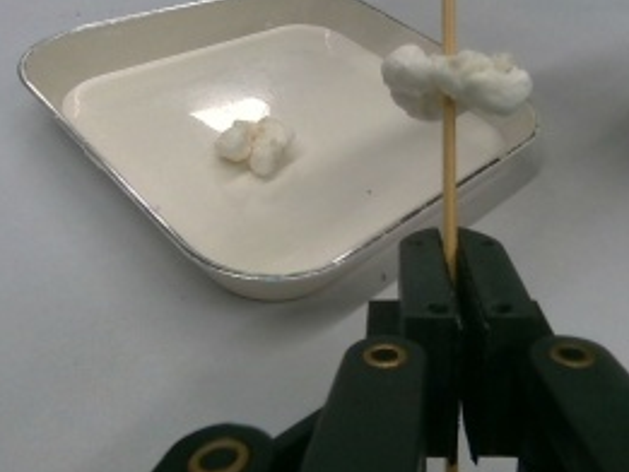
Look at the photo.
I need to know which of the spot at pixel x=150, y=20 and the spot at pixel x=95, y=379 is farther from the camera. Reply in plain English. Depth comparison of the spot at pixel x=150, y=20 and the spot at pixel x=95, y=379: the farther is the spot at pixel x=150, y=20.
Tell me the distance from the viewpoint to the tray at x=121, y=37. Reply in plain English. The camera is separated from the tray at x=121, y=37 by 22.3 cm.
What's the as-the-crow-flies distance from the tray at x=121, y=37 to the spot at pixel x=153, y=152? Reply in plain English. The distance separating the tray at x=121, y=37 and the spot at pixel x=153, y=152 is roughly 6.3 cm.
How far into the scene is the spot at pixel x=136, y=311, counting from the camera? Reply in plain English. In camera coordinates, the spot at pixel x=136, y=311 has a depth of 14.8 cm.
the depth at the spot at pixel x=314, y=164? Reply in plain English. The camera sees the spot at pixel x=314, y=164 at a depth of 19.2 cm.
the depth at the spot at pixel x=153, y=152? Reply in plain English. From the lens, the spot at pixel x=153, y=152 is about 19.2 cm away.
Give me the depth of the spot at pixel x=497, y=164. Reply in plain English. Seen from the camera, the spot at pixel x=497, y=164 lies at a depth of 17.5 cm.
